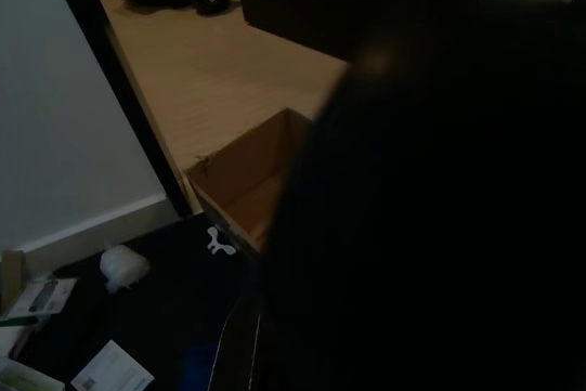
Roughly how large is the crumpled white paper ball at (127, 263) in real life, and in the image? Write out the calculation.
True size: about 8.7 cm
Edges: (102, 273), (145, 258)
Size in the image = sqrt((145 - 102)^2 + (273 - 258)^2) = 46 px
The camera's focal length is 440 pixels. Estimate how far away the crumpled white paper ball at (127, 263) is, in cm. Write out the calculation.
Distance = focal length * true size / size in the image = 440 * 8.7 / 46 = 83.2 cm
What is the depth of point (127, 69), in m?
0.77
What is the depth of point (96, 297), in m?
0.88
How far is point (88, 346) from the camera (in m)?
0.81
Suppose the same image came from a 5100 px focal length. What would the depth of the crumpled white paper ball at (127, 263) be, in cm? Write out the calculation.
Distance = focal length * true size / size in the image = 5100 * 8.7 / 46 = 964.6 cm
